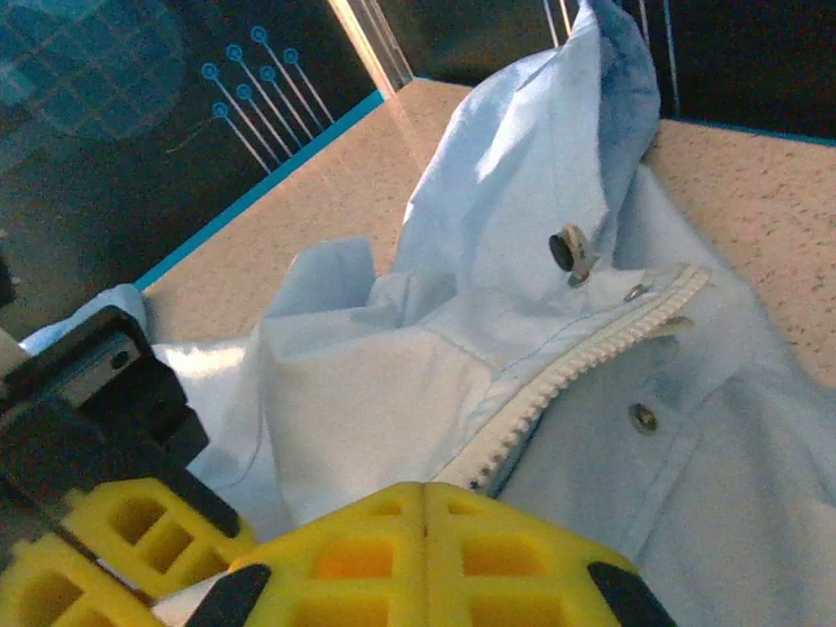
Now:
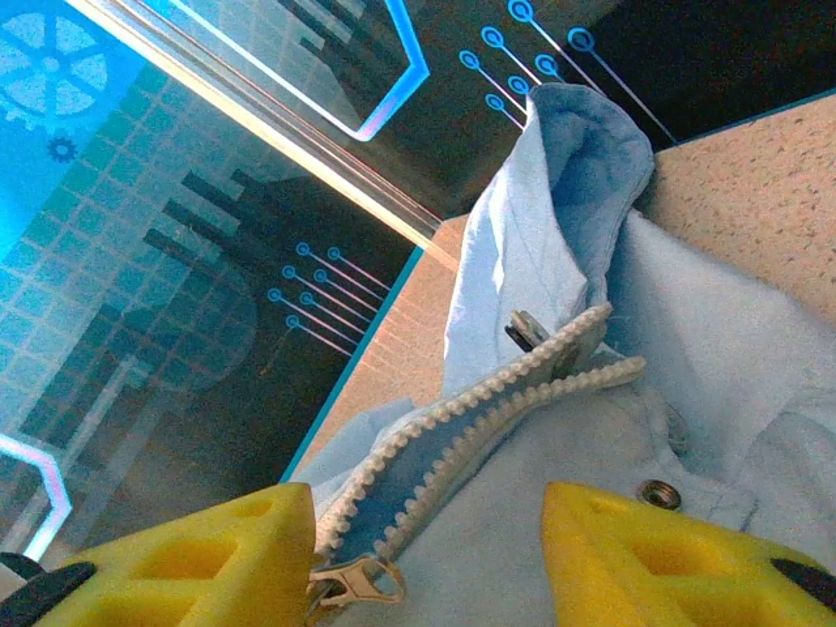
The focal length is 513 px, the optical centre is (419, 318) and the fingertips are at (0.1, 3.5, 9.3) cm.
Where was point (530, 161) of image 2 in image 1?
[585, 71]
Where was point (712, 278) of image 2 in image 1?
[697, 257]
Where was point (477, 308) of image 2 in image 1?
[451, 189]
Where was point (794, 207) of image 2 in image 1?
[754, 226]
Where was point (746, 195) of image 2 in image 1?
[721, 197]
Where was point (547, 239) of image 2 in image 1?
[578, 161]
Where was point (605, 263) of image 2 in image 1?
[617, 205]
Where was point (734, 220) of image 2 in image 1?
[702, 214]
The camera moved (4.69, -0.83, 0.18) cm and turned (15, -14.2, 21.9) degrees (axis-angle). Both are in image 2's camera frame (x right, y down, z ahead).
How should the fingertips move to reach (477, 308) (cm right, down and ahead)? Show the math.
Match in image 1: (451, 189)
Lens distortion: small
Corrected for the turn = (451, 189) rotated by (-15, 14.2, -21.9) degrees = (551, 294)
Shift in x = 551 - 477 = 74 px
Pixels from centre = 551 - 419 = 132 px
Depth = (focal length * move right - pixels from centre * move ahead) / shift = (513 * 4.69 - 132 * 0.18) / 74 = (2405.97 - 23.76) / 74 = 2382.21 / 74 = 32.2 cm
Right of the camera = (x - centre x) * depth / focal length = (477 - 419) * 32.2 / 513 = 3.6 cm
Down from the camera = (y - centre y) * depth / focal length = (308 - 318) * 32.2 / 513 = -0.6 cm
From the fingertips = (right, down, depth) - fingertips = (3.6, -0.6, 32.2) - (0.1, 3.5, 9.3) = (3.5, -4.1, 22.9) cm
Between the fingers? no
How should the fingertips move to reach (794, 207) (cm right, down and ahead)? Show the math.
Match in image 1: (754, 226)
Lens distortion: small
Corrected for the turn = (754, 226) rotated by (-15, 14.2, -21.9) degrees = (900, 190)
Shift in x = 900 - 794 = 106 px
Pixels from centre = 900 - 419 = 481 px
Depth = (focal length * move right - pixels from centre * move ahead) / shift = (513 * 4.69 - 481 * 0.18) / 106 = (2405.97 - 86.58) / 106 = 2319.39 / 106 = 21.9 cm
Right of the camera: about 16.2 cm
Down from the camera: about -4.8 cm
From the fingertips = (right, down, depth) - fingertips = (16.2, -4.8, 21.9) - (0.1, 3.5, 9.3) = (16.1, -8.3, 12.6) cm
Between the fingers? no
